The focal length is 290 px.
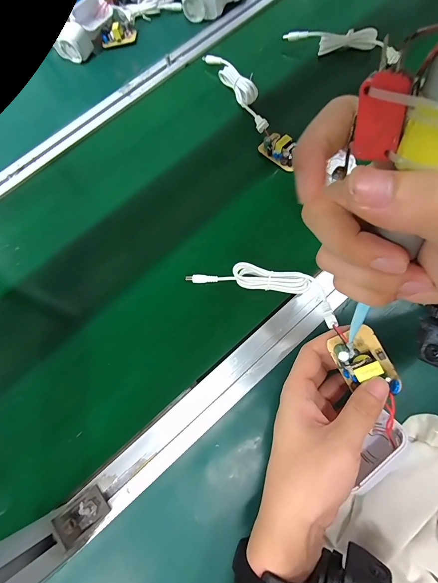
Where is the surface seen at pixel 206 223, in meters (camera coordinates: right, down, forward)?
(-0.023, -0.127, 0.537)

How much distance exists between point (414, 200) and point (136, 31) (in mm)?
665

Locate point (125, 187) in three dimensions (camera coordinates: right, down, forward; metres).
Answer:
(-0.166, -0.185, 0.514)

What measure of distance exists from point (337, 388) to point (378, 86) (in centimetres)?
22.5

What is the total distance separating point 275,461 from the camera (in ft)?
0.673

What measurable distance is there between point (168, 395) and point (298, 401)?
296mm

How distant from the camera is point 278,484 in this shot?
0.197 m

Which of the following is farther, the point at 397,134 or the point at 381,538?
the point at 381,538

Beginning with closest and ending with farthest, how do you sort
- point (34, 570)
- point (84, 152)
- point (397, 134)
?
point (397, 134)
point (34, 570)
point (84, 152)

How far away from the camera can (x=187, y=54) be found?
48.9 cm

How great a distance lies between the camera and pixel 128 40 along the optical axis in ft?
1.712

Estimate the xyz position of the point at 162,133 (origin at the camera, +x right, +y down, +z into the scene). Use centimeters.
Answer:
(-9.5, -26.7, 48.8)

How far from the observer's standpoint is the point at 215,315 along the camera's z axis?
539 millimetres

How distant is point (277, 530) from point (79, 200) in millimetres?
515

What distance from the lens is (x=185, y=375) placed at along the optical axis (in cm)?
49.4

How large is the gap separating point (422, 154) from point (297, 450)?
0.614ft

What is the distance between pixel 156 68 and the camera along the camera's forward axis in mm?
492

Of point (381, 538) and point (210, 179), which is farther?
point (210, 179)

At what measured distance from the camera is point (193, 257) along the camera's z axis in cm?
55.1

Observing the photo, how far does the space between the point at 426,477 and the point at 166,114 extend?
0.566 m

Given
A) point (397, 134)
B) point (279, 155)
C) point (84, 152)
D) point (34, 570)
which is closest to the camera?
point (397, 134)

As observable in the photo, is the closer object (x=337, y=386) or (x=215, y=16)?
(x=337, y=386)

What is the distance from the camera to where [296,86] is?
0.449 meters
